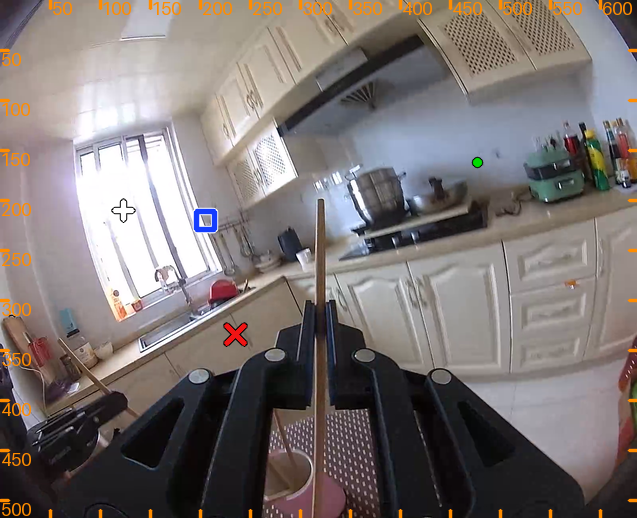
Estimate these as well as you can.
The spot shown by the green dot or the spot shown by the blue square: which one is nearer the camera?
The spot shown by the green dot sits closer.
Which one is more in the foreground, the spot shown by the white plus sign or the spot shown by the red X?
The nearer one is the spot shown by the red X.
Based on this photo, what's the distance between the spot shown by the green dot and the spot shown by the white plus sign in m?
Looks like 2.39 meters.
